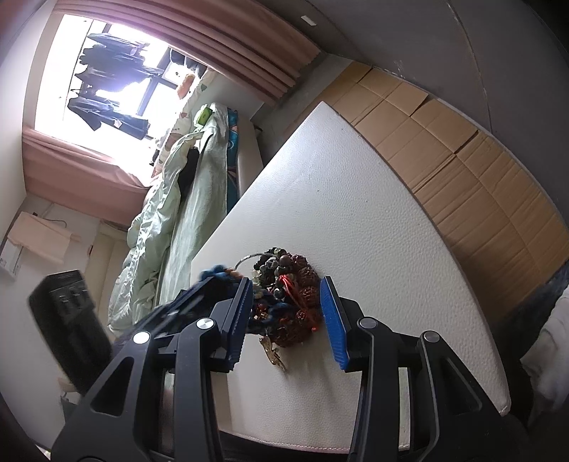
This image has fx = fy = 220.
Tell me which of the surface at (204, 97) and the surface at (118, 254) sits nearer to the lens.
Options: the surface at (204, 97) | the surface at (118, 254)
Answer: the surface at (204, 97)
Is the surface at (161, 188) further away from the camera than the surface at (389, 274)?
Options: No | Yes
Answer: Yes
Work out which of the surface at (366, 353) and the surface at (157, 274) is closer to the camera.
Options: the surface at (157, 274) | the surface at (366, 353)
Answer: the surface at (366, 353)
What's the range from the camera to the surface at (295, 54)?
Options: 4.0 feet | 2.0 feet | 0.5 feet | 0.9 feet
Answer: 4.0 feet
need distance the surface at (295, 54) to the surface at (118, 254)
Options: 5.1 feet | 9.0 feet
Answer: 9.0 feet
